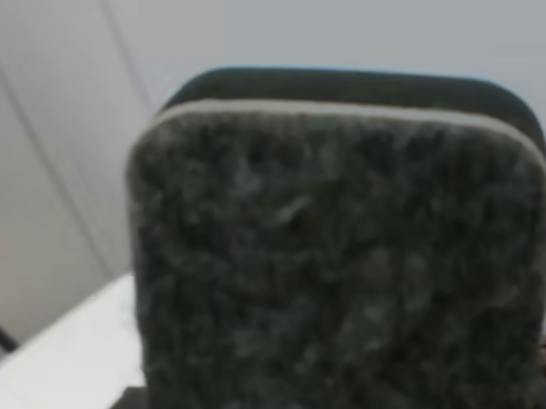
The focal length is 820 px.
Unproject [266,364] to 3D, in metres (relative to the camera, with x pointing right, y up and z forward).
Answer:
(-0.001, -0.019, 0.098)

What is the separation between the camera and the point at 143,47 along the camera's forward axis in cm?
62.1

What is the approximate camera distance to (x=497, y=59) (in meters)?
0.403

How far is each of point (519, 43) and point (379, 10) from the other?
0.083 metres

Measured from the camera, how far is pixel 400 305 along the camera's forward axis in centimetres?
9.2

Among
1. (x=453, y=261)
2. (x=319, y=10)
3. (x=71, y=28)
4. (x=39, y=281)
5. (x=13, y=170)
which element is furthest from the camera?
(x=39, y=281)

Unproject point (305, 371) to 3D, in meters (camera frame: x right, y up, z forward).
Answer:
(0.004, -0.020, 0.097)

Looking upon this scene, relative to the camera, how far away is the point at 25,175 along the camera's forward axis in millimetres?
893

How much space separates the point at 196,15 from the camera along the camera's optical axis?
0.554 m

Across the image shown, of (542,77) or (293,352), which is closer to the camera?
(293,352)

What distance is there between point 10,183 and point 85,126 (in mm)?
210

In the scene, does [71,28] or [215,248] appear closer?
[215,248]

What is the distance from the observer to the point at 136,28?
614mm

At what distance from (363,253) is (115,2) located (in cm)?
56.1

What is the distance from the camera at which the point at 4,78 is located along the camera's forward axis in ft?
2.702

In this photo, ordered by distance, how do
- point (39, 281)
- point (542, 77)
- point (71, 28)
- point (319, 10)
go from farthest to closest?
point (39, 281) → point (71, 28) → point (319, 10) → point (542, 77)

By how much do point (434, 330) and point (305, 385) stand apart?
17 millimetres

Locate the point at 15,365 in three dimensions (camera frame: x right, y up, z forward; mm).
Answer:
(-197, -124, 646)

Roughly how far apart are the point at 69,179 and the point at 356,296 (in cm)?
77.3

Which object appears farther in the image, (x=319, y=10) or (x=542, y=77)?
(x=319, y=10)

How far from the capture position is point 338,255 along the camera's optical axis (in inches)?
3.58

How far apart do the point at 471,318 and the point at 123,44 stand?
1.899ft

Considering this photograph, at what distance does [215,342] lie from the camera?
0.098m
